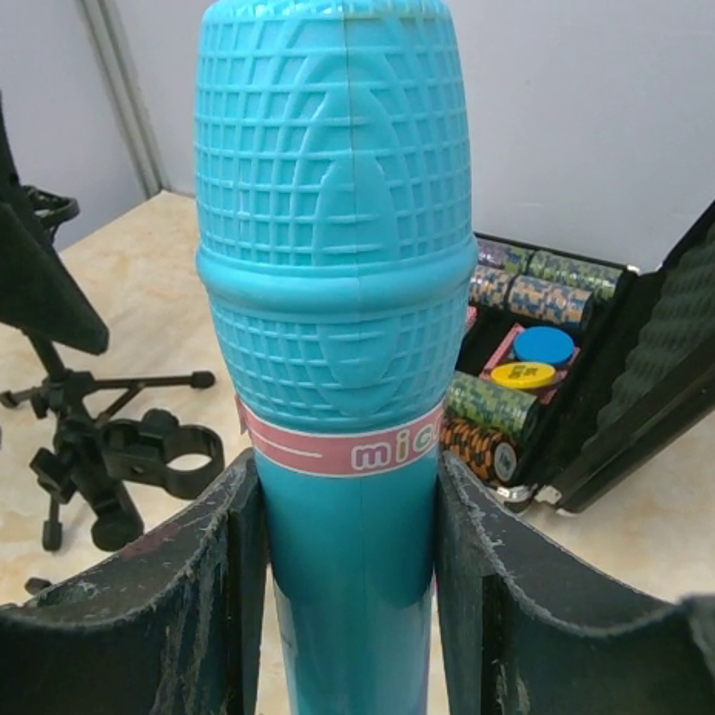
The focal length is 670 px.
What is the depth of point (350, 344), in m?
0.10
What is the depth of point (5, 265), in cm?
29.1
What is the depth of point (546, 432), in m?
0.47
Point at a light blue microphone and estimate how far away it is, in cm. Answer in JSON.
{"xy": [328, 231], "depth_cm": 8.9}
